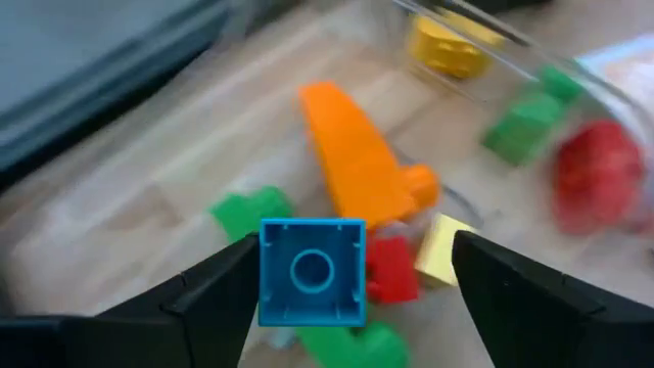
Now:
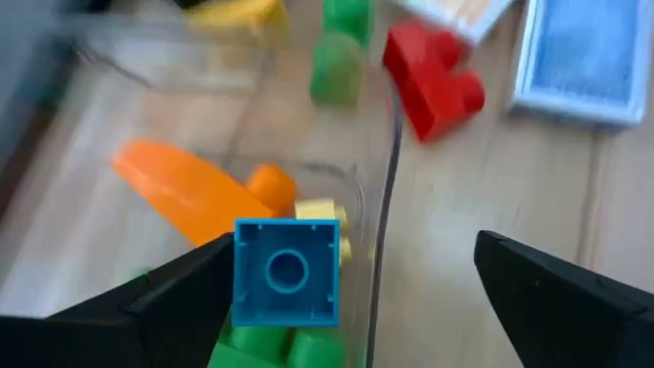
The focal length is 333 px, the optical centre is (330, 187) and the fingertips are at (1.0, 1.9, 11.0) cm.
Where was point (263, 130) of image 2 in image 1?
[429, 133]
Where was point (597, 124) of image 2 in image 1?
out of view
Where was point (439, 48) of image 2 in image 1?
[631, 161]
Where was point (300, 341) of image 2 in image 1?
[376, 331]
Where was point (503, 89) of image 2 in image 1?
out of view
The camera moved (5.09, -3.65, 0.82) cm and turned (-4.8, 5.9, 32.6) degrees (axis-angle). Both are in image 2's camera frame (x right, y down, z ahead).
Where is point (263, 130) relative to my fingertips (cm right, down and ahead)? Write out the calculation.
Match in image 1: (429, 133)
Lens distortion: small
With the camera's turn undone = (429, 133) rotated by (4.8, -5.9, -32.6) degrees = (344, 71)
Shift in x = 344 - 263 = 81 px
Pixels from centre = 344 - 330 = 14 px
Depth = (focal length × move right - pixels from centre × move ahead) / shift = (333 × 5.09 - 14 × 0.82) / 81 = (1694.97 - 11.48) / 81 = 1683.49 / 81 = 20.8 cm
Right of the camera = (x - centre x) × depth / focal length = (263 - 330) × 20.8 / 333 = -4.2 cm
Down from the camera = (y - centre y) × depth / focal length = (130 - 187) × 20.8 / 333 = -3.6 cm
Offset = (right, down, depth) - fingertips = (-4.2, -3.6, 20.8) - (1.0, 1.9, 11.0) = (-5.2, -5.5, 9.8) cm
Would the fingertips close on that exact spot? no
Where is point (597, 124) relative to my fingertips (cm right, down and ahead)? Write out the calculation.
Match in image 1: out of view, so can't triangulate
Depth ≈ 18.4 cm
Right of the camera ≈ 15.0 cm
Down from the camera ≈ -3.5 cm
Offset = (right, down, depth) - fingertips = (15.0, -3.5, 18.4) - (1.0, 1.9, 11.0) = (14.0, -5.4, 7.4) cm
Would the fingertips close on that exact spot? no
